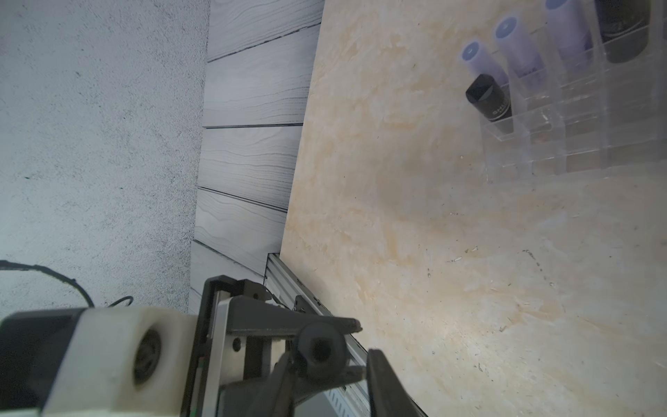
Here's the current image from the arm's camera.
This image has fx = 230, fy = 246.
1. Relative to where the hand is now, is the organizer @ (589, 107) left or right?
right
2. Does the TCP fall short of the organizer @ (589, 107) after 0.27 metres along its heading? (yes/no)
no
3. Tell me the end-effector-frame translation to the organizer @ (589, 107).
0.214 metres to the right, 0.081 metres up and 0.153 metres forward
